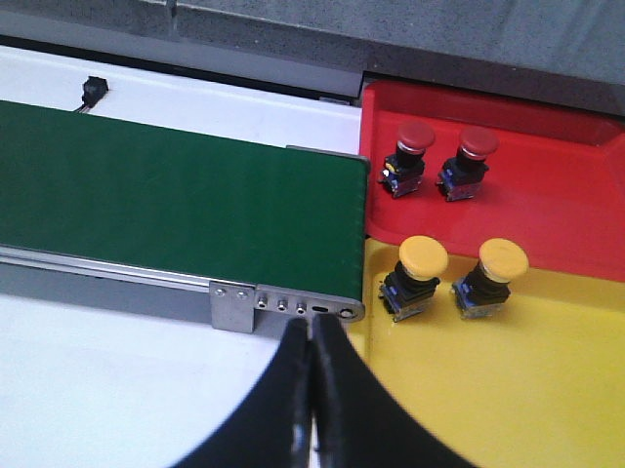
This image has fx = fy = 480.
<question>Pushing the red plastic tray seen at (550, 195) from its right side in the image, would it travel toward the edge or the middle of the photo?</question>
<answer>the middle</answer>
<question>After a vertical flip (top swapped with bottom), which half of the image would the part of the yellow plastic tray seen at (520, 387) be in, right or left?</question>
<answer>right</answer>
